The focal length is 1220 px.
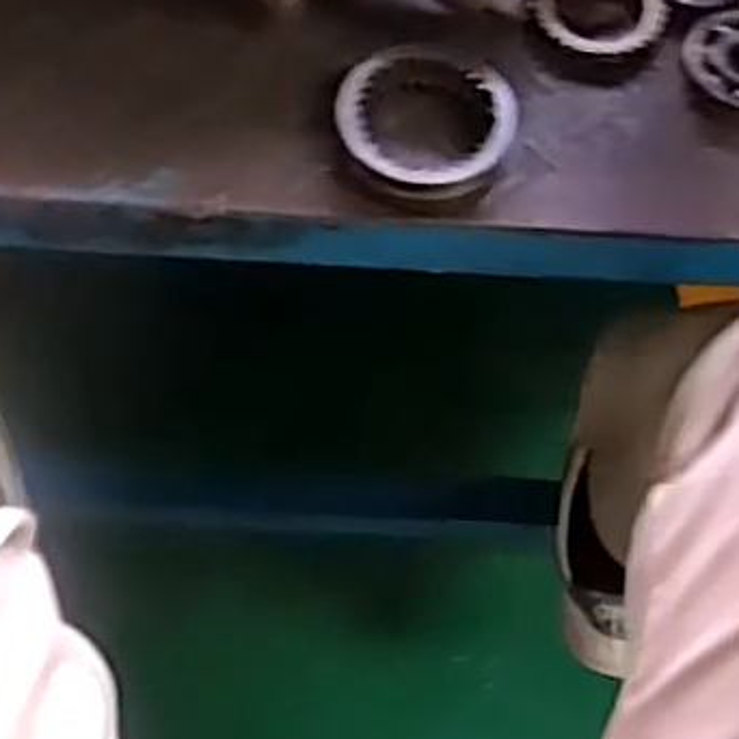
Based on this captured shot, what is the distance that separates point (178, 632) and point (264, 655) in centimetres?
8.3

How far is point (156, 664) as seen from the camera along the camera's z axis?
1.06 m

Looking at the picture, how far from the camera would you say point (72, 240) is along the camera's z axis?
0.52m

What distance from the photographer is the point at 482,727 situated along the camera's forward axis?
110.9 centimetres

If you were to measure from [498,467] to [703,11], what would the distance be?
48.8 centimetres

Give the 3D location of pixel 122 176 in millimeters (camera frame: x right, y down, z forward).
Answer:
(-101, -79, 504)

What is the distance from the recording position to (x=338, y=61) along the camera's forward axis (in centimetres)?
52.7

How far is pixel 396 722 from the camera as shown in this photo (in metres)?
1.11

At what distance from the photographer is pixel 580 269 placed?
0.53 metres

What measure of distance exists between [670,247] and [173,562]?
65.6 cm

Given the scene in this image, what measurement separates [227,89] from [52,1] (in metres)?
0.09

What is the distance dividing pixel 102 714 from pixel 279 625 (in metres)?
0.68

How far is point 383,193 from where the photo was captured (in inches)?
19.97

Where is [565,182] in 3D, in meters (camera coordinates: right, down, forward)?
(0.083, -0.079, 0.518)

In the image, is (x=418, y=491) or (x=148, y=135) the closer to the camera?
(x=148, y=135)

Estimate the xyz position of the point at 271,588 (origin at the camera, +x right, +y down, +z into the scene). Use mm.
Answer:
(-88, 197, 1101)

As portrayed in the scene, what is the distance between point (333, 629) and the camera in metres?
1.12

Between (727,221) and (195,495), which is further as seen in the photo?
(195,495)

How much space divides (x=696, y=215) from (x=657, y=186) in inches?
0.82

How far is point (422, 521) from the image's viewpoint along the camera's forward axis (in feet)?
3.24
